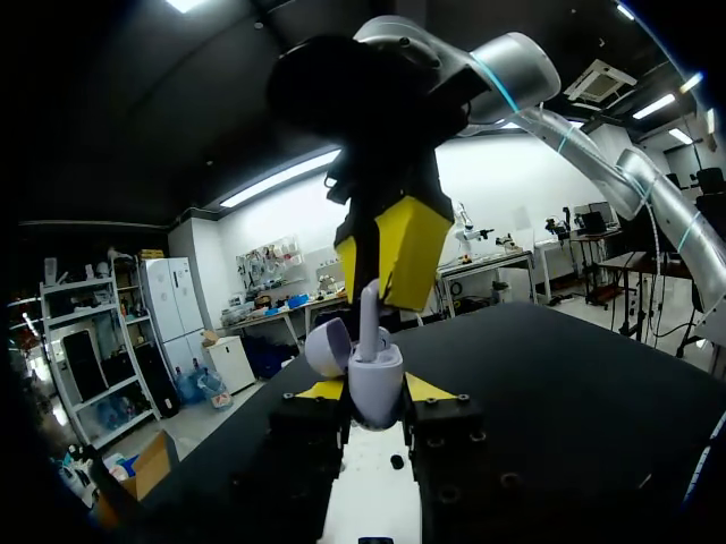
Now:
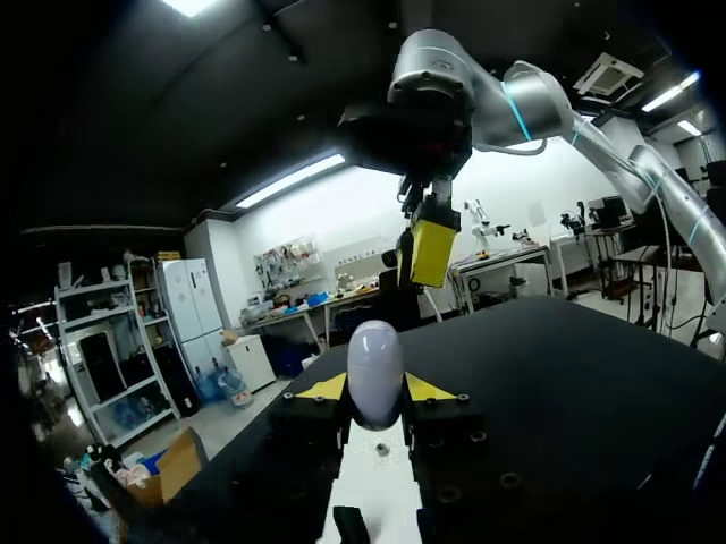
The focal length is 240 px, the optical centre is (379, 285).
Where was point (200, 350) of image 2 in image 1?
[181, 351]
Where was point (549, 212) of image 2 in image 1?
[534, 217]
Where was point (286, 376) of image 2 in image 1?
[265, 378]
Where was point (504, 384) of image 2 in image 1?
[476, 398]
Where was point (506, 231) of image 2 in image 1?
[490, 236]
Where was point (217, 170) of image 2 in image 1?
[203, 168]
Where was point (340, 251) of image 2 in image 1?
[322, 252]
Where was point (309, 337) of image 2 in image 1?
[289, 339]
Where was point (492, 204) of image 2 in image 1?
[477, 208]
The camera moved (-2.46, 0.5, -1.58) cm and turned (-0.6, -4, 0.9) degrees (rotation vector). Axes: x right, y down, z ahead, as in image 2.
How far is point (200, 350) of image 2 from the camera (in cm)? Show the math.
Same point in image 1: (181, 351)
Lens distortion: too large to triangulate
Depth: about 240.8 cm
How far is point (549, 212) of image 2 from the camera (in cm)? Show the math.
Same point in image 1: (534, 217)
Lens distortion: too large to triangulate
Depth: about 258.5 cm
